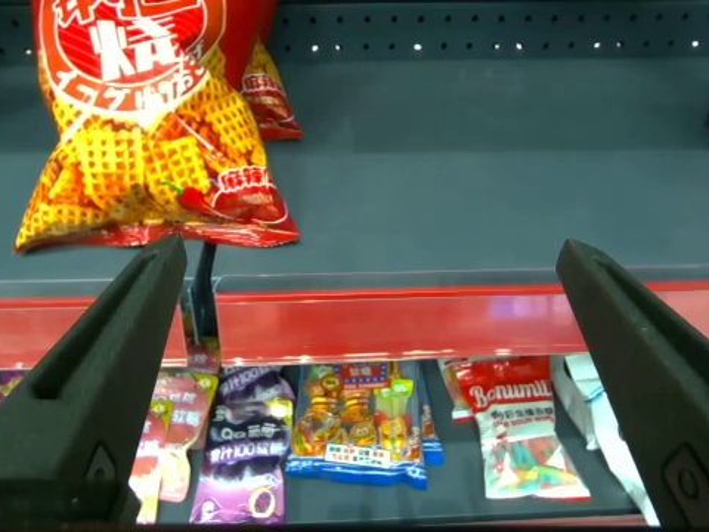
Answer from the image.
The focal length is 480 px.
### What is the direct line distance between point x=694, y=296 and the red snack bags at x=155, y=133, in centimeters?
30.0 cm

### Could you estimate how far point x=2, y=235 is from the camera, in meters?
0.282 m

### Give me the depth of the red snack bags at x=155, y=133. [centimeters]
23.6 cm

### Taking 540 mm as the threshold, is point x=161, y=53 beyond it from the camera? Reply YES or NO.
NO

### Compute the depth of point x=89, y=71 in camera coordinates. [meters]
0.233 m

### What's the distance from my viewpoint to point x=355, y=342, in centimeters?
26.0 cm

